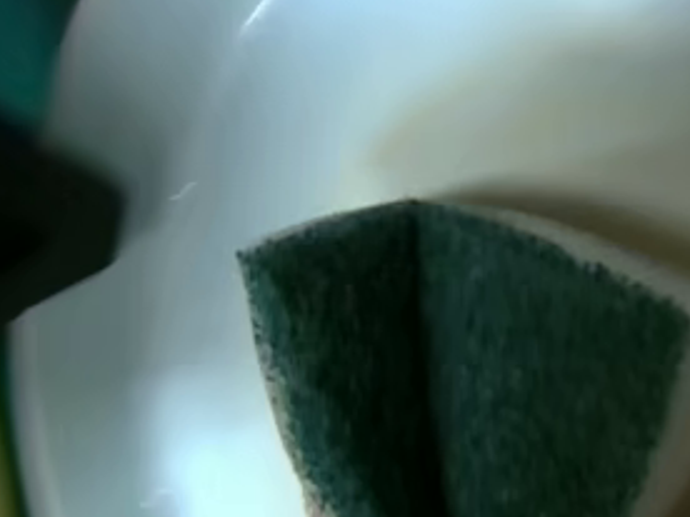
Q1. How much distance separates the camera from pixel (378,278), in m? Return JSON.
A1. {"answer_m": 0.082}

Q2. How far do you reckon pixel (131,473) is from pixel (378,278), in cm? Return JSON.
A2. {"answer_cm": 8.8}

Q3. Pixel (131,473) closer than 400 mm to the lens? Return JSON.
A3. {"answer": true}

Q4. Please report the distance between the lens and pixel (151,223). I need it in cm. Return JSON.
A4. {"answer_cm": 14.2}

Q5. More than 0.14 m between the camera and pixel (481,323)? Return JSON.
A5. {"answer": false}

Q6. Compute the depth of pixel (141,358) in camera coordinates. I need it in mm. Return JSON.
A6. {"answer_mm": 147}

